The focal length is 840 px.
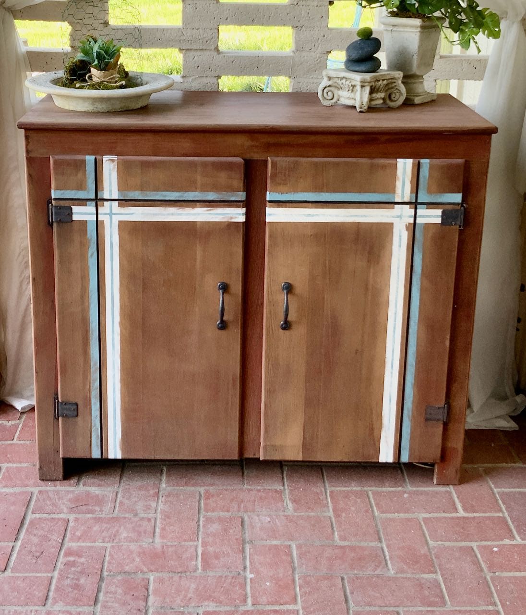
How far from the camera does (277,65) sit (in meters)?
3.24

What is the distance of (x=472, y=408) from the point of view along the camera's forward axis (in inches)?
137

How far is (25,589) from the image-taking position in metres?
2.46

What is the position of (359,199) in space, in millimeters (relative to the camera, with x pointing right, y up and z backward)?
(305, 340, -2645)

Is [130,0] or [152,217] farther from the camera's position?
[130,0]

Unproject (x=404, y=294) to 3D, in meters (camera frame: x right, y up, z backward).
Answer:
(0.46, 0.04, -2.76)

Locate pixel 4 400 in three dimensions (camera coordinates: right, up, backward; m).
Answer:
(-1.08, -0.39, -3.52)

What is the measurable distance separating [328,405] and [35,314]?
103 centimetres

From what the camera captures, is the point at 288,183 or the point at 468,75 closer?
the point at 288,183

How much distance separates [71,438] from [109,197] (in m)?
0.86

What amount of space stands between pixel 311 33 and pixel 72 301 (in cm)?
139

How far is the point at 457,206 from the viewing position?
2672mm

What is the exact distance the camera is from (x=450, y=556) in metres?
2.66

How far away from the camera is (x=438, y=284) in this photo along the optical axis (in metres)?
2.76

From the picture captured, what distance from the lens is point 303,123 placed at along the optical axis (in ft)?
8.52

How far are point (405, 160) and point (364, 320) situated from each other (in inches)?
21.2

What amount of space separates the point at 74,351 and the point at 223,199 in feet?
2.37

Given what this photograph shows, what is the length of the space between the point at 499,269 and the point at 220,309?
4.14ft

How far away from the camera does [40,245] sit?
2699 millimetres

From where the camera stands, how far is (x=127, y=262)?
2.71m

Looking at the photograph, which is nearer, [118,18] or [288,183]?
[288,183]
